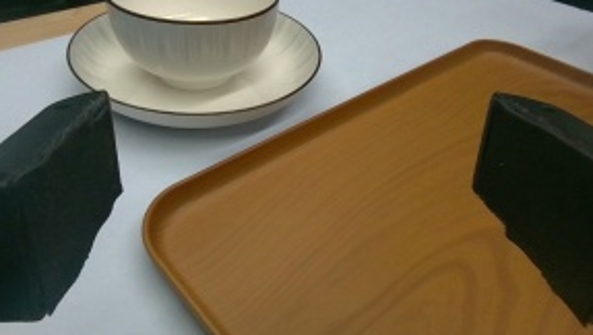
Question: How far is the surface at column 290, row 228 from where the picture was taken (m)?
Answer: 0.233m

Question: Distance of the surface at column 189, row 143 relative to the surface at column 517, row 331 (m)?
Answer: 0.199m

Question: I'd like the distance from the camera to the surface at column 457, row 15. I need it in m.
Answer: 0.499m

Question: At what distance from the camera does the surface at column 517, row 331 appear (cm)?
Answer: 20.4cm

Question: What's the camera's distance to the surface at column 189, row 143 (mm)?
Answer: 279mm

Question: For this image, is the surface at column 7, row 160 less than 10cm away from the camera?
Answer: Yes

